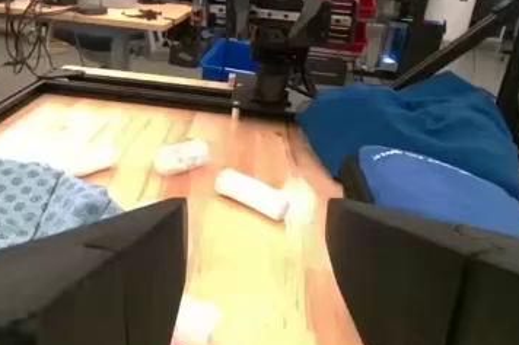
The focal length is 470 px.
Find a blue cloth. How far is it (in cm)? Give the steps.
Position in the image: (436, 120)
Opposite edges: (303, 112), (511, 139)
Apparent size = √((511 - 303)² + (139 - 112)²) = 210 px
True size ≈ 26.6 cm
Distance from the camera = focal length · true size / apparent size = 470 · 26.6 / 210 = 59.5 cm
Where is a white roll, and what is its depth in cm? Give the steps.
Position in the image: (238, 187)
Opposite edges: (217, 176), (287, 209)
Apparent size = √((287 - 217)² + (209 - 176)²) = 77 px
True size ≈ 8.2 cm
Distance from the camera = focal length · true size / apparent size = 470 · 8.2 / 77 = 50.1 cm
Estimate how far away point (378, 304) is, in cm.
8.7
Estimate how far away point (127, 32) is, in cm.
220.1
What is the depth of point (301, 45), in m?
0.553
